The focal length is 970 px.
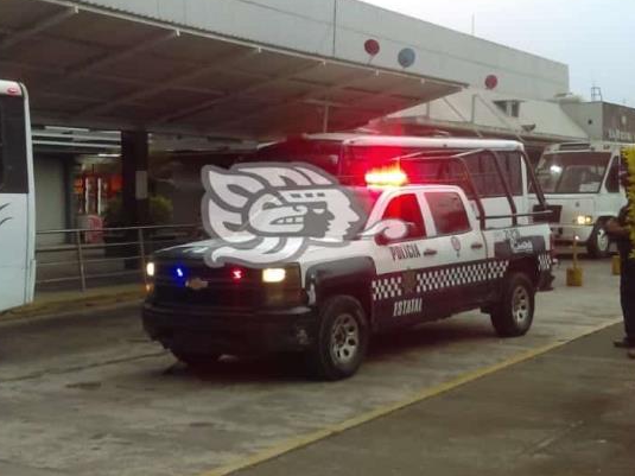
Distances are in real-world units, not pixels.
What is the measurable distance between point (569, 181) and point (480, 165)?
29.8 feet

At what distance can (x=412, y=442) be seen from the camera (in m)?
6.88

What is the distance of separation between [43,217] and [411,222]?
72.8 ft

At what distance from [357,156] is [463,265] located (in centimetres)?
376

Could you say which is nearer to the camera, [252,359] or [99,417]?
[99,417]

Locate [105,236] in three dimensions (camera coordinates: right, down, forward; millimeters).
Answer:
(-4543, -26, 20709)

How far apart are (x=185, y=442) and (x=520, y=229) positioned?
21.0 feet

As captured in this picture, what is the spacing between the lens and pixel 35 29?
13.4m

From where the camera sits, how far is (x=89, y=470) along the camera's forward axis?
6.26m

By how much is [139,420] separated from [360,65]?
36.4 feet

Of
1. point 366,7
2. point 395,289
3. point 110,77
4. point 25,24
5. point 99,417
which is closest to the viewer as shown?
point 99,417

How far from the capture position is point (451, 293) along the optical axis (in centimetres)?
1073

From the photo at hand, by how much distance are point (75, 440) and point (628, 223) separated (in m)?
4.54

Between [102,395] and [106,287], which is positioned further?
[106,287]

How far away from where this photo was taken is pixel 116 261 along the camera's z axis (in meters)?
19.3

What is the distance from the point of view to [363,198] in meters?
10.1

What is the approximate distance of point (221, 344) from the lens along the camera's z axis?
8.76m

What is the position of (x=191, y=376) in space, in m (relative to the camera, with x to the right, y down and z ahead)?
(-1.23, 1.36, 9.53)

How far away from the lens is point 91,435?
7242 mm

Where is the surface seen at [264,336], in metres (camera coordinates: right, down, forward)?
(-0.47, 0.87, 8.58)

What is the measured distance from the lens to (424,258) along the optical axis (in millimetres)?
10306

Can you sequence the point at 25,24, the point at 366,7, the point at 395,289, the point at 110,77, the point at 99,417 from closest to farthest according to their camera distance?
the point at 99,417 → the point at 395,289 → the point at 25,24 → the point at 110,77 → the point at 366,7

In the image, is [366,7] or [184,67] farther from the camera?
[366,7]
